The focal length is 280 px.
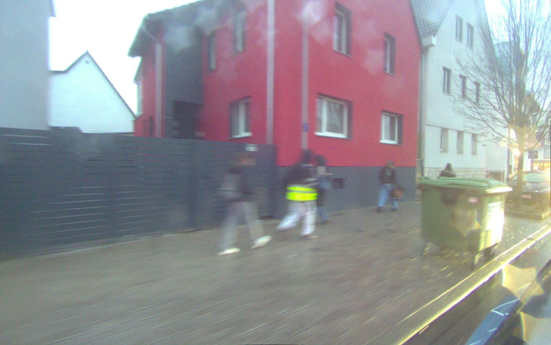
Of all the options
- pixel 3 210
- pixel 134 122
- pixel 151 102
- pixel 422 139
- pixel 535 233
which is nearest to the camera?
pixel 3 210

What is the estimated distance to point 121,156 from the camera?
16.7 ft

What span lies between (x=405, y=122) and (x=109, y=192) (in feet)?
36.8

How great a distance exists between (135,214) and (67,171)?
1274mm

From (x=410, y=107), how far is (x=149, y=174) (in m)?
10.7

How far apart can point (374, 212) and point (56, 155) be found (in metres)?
8.02

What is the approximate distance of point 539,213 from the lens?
902 cm

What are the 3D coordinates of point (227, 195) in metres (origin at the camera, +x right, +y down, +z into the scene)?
(-0.71, 0.40, 4.53)

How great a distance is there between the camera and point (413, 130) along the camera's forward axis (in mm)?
12098

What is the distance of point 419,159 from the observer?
43.6ft

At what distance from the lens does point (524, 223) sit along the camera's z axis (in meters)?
8.02

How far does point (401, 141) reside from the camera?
38.3ft

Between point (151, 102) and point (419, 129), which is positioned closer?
point (151, 102)

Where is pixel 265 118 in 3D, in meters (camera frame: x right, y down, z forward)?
(-0.16, -1.35, 7.89)

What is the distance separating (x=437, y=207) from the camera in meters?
4.74

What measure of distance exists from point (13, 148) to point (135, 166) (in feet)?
5.53

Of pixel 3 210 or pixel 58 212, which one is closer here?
pixel 3 210

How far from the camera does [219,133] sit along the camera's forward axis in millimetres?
10476

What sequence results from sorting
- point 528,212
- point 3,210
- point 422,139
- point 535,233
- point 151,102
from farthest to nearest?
point 422,139 → point 151,102 → point 528,212 → point 535,233 → point 3,210

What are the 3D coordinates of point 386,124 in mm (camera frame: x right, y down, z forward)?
(4681, -1761, 11597)

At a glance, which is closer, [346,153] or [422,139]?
[346,153]

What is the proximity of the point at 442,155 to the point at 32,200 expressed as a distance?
51.1 ft

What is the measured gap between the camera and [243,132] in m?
9.37
